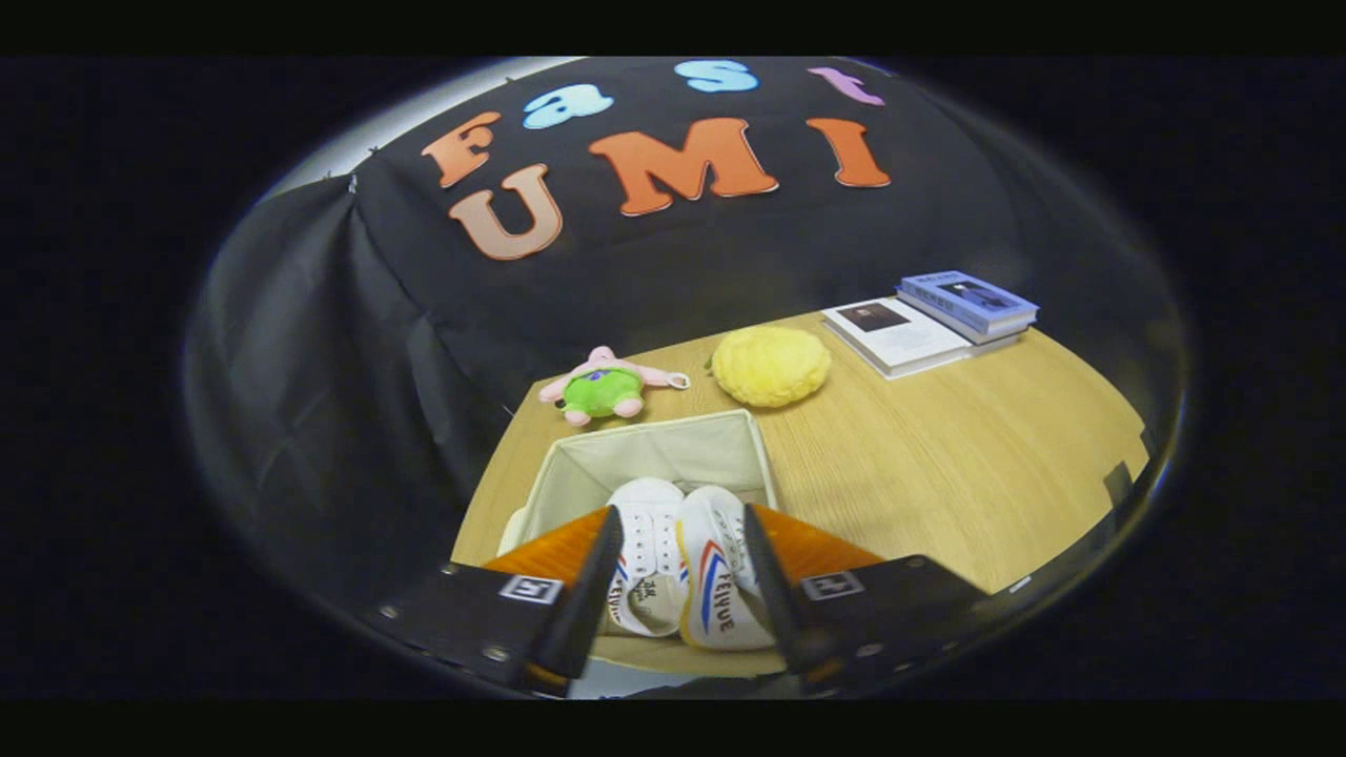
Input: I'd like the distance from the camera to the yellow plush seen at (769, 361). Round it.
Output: Roughly 43 cm from the viewpoint.
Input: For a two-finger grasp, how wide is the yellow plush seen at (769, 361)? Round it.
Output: My estimate is 17 cm.
